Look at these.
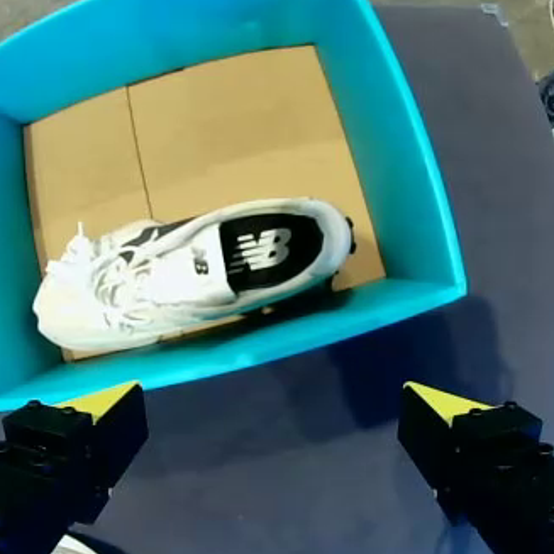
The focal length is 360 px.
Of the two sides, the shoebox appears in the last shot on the left.
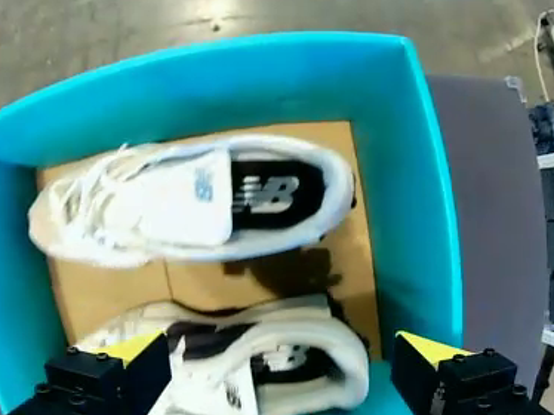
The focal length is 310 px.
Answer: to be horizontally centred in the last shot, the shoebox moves left.
